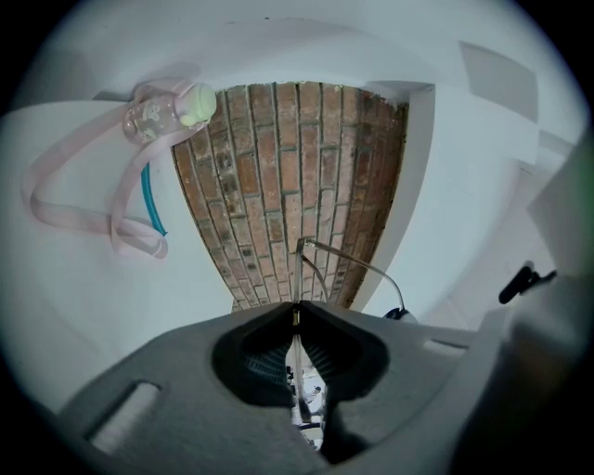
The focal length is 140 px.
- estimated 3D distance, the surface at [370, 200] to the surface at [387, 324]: 50.5 cm.
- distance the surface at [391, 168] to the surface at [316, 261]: 47.3 cm.
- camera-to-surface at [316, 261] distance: 61.3 cm.
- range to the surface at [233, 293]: 65.9 cm.
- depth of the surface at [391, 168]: 40.9 cm.
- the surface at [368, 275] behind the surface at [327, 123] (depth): 31.9 cm.
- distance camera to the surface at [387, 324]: 5.8 cm.
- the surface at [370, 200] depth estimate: 47.4 cm.
